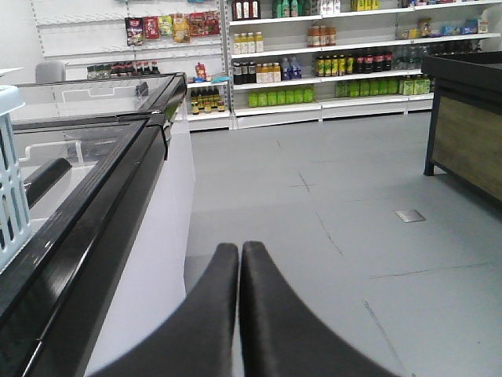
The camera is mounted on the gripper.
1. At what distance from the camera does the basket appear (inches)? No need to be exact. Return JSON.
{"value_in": 15}
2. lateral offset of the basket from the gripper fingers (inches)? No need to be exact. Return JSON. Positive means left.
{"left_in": 8}
